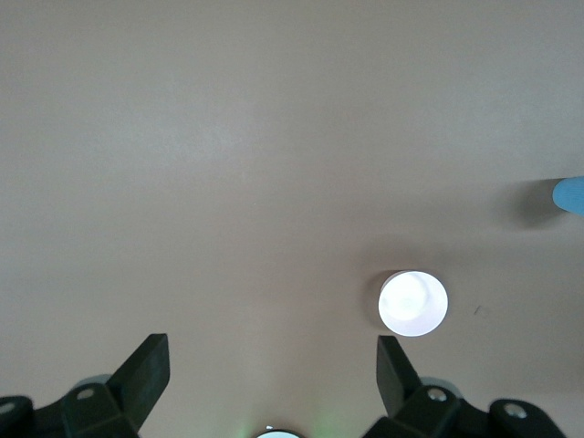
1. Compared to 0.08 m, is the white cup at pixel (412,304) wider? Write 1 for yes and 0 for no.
1
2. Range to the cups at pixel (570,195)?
Approximately 0.554 m.
